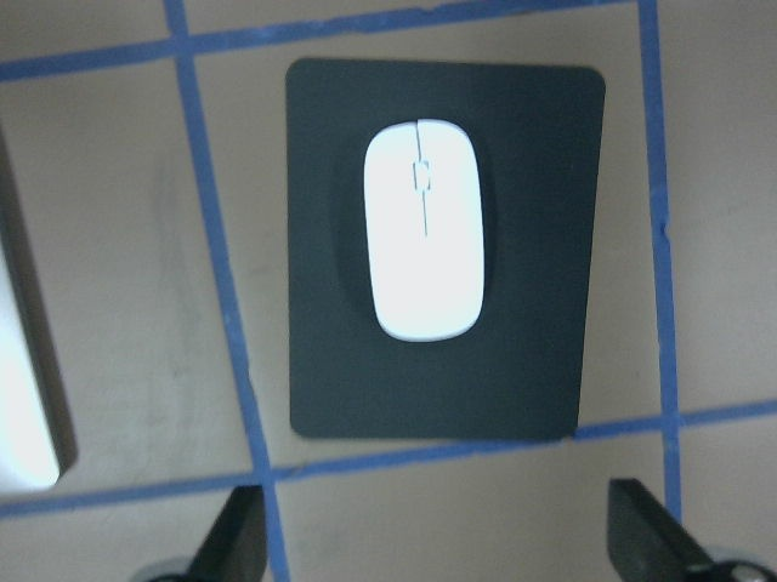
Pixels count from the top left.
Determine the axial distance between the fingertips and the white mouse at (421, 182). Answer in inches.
Close to 5.8 in.
